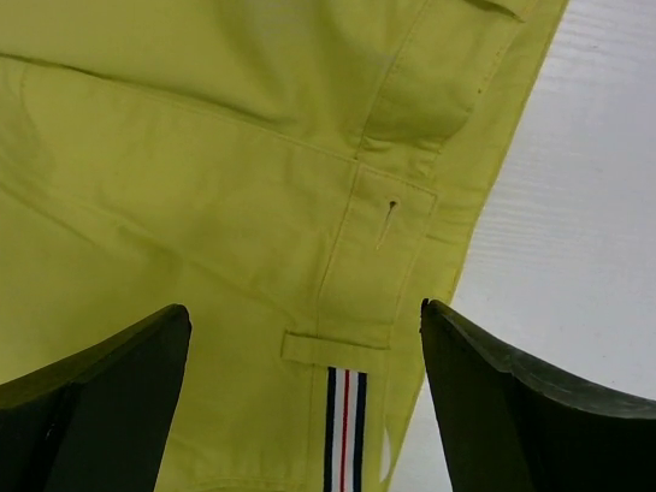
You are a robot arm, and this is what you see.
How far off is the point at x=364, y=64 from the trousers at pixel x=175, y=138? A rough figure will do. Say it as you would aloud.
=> nine centimetres
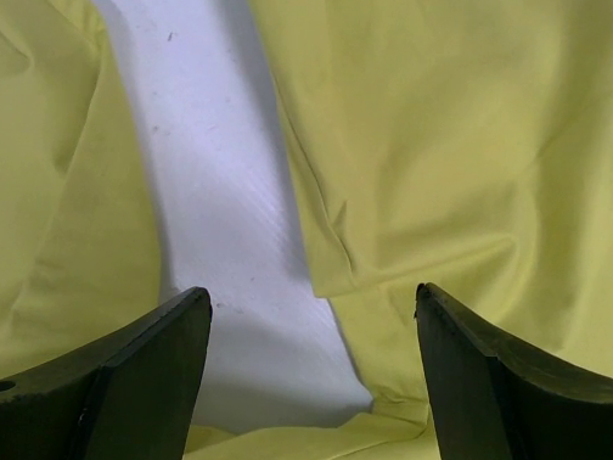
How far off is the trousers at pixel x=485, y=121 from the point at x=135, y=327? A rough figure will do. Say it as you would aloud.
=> twenty-two centimetres
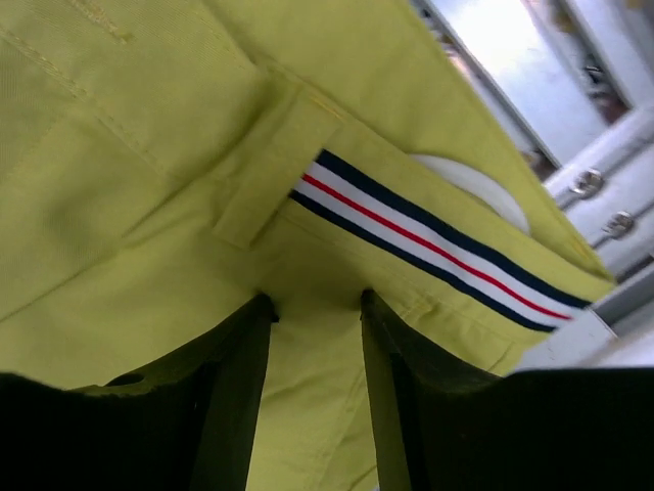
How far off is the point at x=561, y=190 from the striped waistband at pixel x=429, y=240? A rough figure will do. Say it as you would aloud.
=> seven centimetres
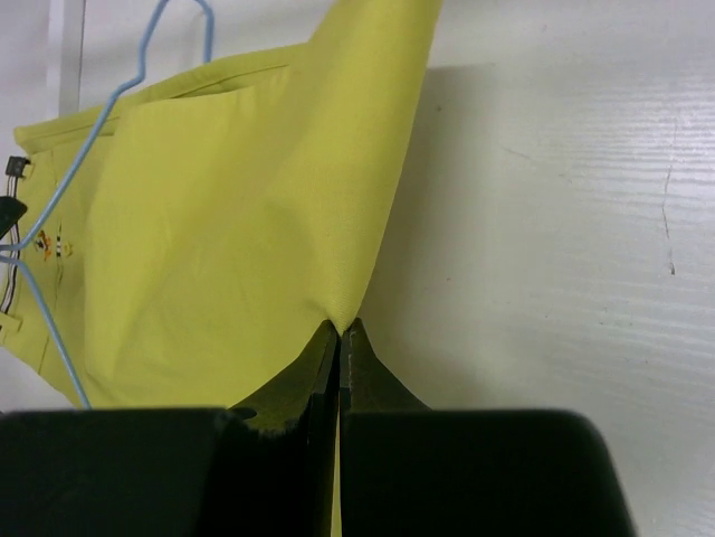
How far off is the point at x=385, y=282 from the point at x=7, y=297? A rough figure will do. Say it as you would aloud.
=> forty-seven centimetres
